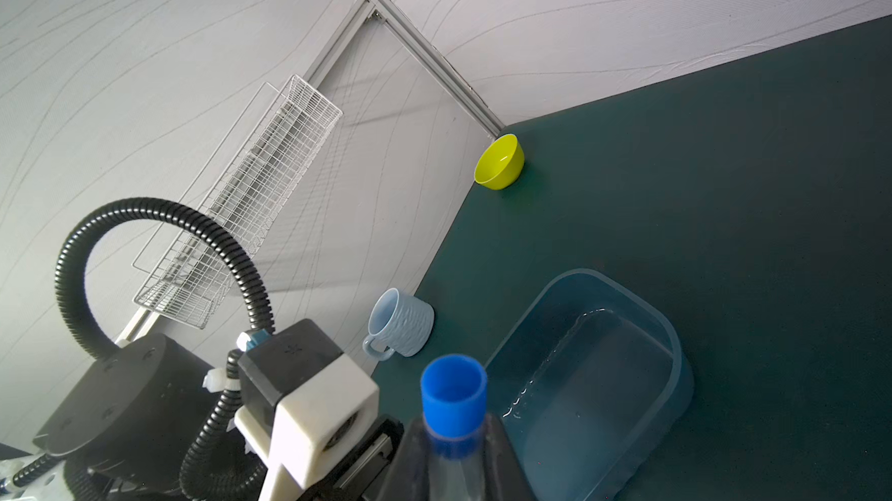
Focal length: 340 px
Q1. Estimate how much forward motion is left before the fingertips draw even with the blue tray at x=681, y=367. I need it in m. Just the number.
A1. 0.131

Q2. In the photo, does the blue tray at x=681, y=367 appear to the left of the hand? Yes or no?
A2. no

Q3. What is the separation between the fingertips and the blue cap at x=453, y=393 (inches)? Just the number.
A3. 0.9

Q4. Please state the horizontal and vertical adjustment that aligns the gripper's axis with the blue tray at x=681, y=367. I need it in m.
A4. 0.175 to the right, 0.105 down

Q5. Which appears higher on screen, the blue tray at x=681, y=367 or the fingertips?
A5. the blue tray at x=681, y=367

